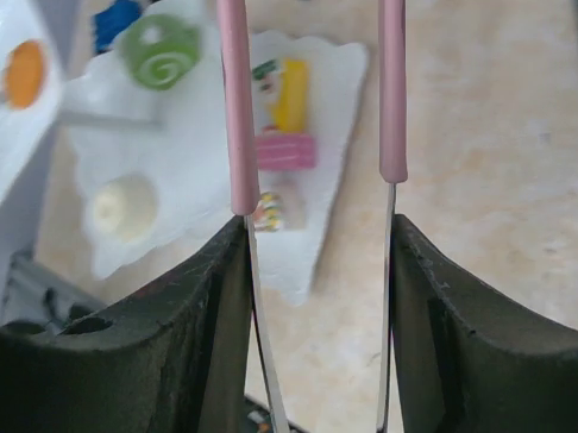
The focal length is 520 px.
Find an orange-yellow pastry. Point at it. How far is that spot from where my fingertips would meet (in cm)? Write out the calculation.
Where the fingertips would meet: pixel (324, 222), depth ≈ 14.9 cm
Orange-yellow pastry: pixel (24, 76), depth ≈ 31.1 cm
Forward = object depth - fingertip depth = 31.1 - 14.9 = 16.2 cm
Right of the fingertips ≈ -18.8 cm
Down from the fingertips ≈ -6.6 cm
Straight-line distance = sqrt(forward^2 + right^2 + down^2) = sqrt(16.2^2 + (-18.8)^2 + (-6.6)^2) = 25.7 cm
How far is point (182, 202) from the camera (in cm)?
40.9
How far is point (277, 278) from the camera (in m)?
0.494
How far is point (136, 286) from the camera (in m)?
0.644
